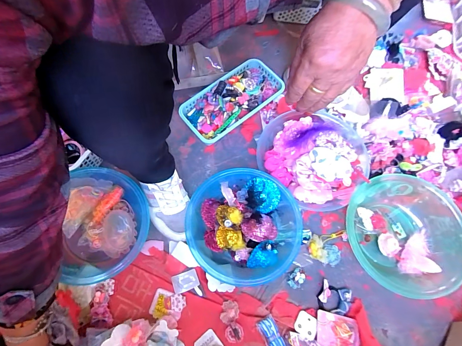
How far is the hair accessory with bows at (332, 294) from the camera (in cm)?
52.8
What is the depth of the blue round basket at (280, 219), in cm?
53.6
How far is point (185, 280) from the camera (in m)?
0.53
